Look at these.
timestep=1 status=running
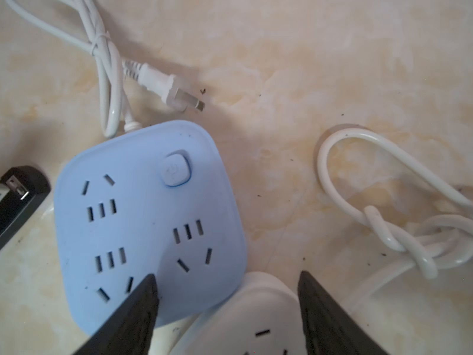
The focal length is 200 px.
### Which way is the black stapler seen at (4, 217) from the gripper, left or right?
Left for the black stapler seen at (4, 217).

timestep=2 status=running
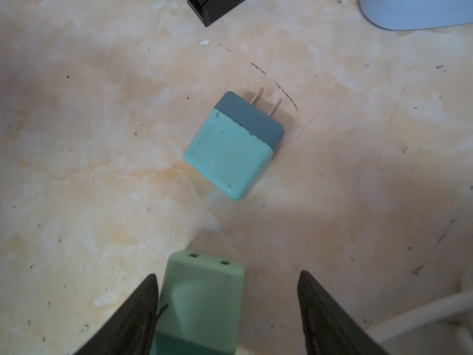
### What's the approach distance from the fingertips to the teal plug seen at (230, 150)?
38 millimetres ahead.

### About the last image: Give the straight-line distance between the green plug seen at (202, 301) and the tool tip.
roughly 12 millimetres

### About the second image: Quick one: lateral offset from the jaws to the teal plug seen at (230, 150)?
About 4 millimetres to the right.

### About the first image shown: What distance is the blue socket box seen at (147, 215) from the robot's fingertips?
52 millimetres.

